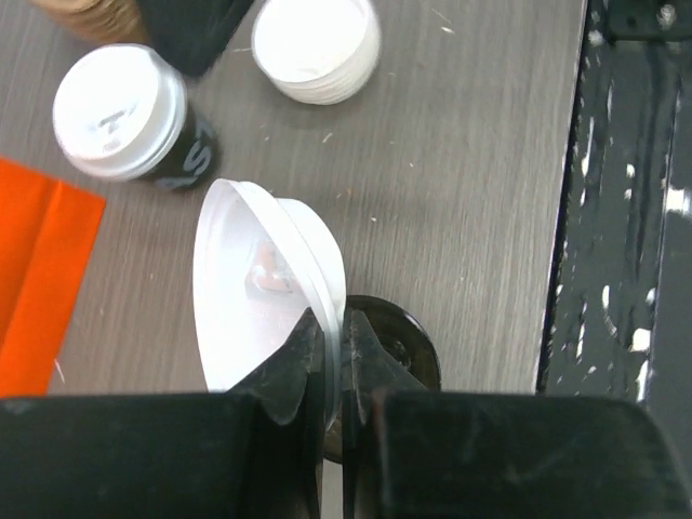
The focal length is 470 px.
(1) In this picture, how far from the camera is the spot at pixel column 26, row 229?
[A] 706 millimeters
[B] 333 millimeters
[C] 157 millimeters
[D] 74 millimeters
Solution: [B] 333 millimeters
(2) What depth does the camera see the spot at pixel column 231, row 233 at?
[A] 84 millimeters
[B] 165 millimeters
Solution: [B] 165 millimeters
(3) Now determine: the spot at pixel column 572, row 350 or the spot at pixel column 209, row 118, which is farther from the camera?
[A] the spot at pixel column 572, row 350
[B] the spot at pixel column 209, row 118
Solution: [B] the spot at pixel column 209, row 118
